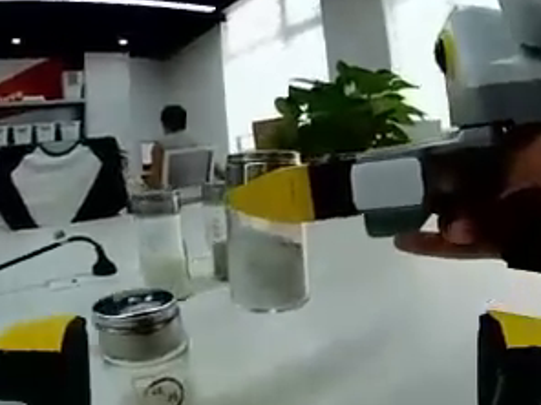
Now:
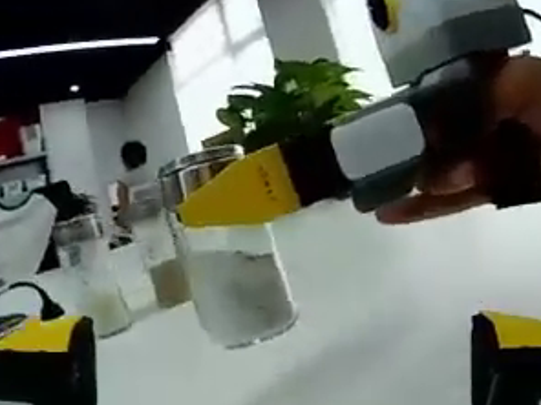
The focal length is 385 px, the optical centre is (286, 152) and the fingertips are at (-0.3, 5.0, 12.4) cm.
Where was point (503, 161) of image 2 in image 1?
[518, 226]
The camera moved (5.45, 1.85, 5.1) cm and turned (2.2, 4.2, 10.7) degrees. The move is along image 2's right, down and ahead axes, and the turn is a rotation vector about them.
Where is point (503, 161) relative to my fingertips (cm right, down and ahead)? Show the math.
Same point in image 1: (518, 226)
Lens distortion: too large to triangulate
Depth by eye ≈ 15.5 cm
Right of the camera ≈ 9.9 cm
Down from the camera ≈ 0.4 cm
Offset = (right, down, depth) − fingertips = (9.9, 0.4, 15.5) − (-0.3, 5.0, 12.4) = (10.2, -4.6, 3.1) cm
If I closed now, would that point be between the fingertips? no
